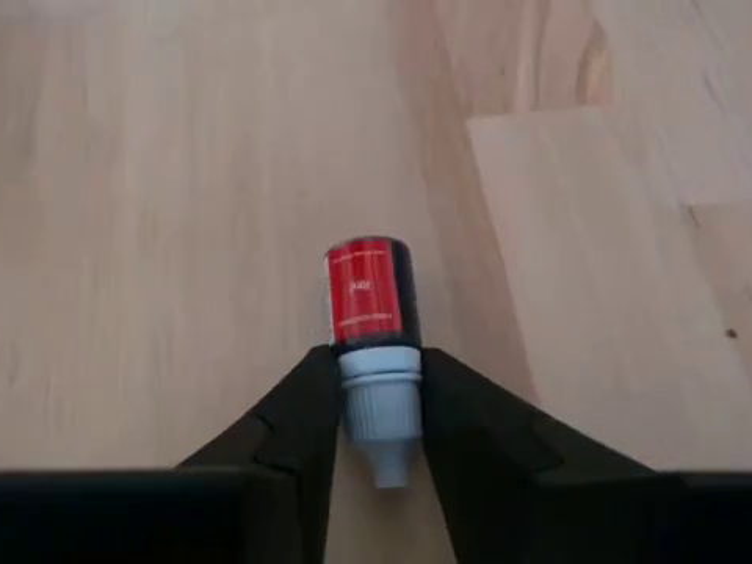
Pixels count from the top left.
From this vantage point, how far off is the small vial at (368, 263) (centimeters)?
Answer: The small vial at (368, 263) sits about 9.6 centimeters away.
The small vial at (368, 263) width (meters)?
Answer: About 0.014 meters.
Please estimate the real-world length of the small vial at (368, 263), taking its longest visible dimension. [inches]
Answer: I make the small vial at (368, 263) about 1.8 inches.
